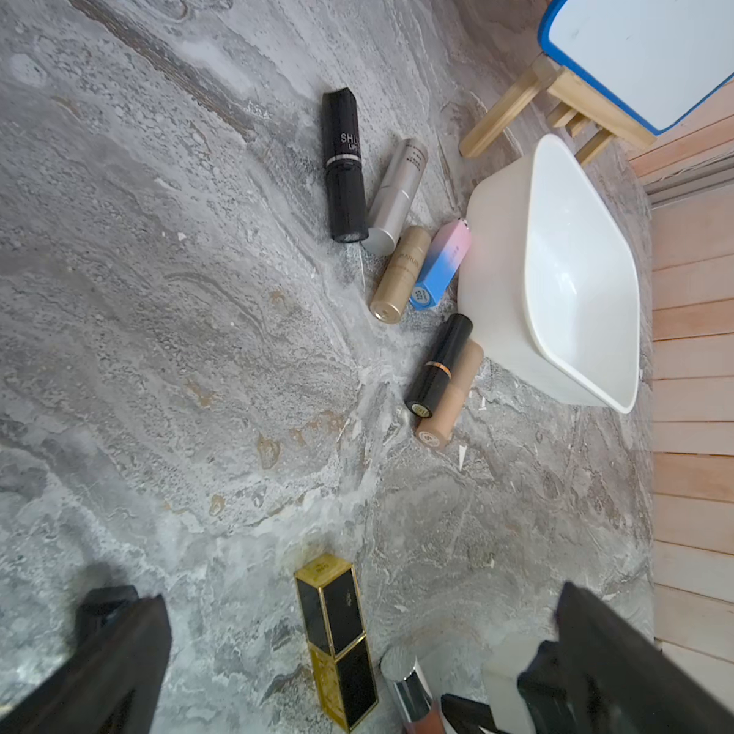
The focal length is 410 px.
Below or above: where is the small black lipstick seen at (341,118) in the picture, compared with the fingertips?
above
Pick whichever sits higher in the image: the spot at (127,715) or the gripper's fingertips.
the gripper's fingertips
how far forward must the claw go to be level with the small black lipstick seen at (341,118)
19.9 cm
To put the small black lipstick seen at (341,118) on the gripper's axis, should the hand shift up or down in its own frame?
up
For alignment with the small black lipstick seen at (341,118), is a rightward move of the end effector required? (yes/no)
no
